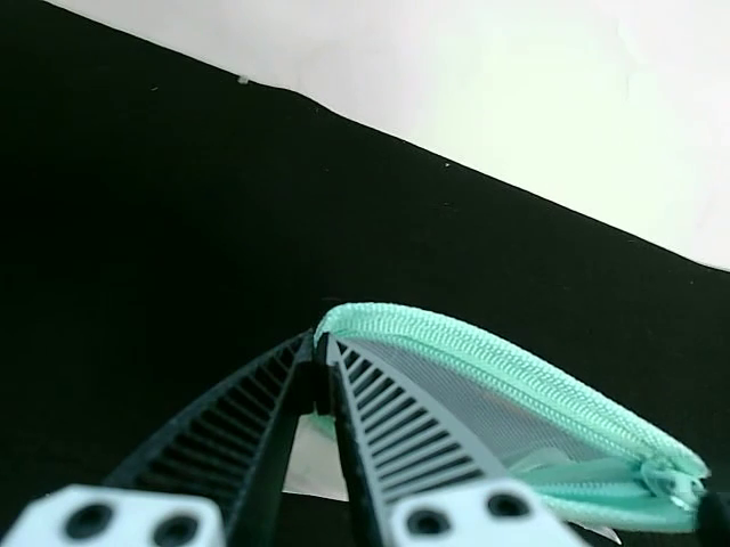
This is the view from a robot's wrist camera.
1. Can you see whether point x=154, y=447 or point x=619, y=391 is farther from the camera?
point x=619, y=391
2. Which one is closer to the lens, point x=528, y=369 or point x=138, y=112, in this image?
point x=528, y=369
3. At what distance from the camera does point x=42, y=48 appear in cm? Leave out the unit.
22.0
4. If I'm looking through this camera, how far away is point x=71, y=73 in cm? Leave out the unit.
22.0
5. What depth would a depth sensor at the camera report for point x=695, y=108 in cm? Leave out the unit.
27.4
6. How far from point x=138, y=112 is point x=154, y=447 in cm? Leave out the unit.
17.6
